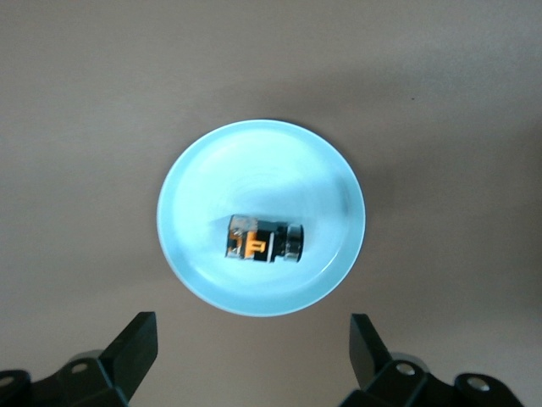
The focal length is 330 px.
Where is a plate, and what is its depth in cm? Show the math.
Pixel: (255, 162)
Edges: (157, 218), (365, 218)
Apparent size = 365 - 157 = 208 px
Physical size ≈ 18.5 cm
Distance from the camera = focal length · physical size / apparent size = 330 · 18.5 / 208 = 29.4 cm
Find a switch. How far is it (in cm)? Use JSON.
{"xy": [263, 240], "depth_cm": 27.7}
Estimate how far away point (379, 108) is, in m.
0.284
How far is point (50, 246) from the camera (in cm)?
31.6
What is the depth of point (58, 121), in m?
0.283
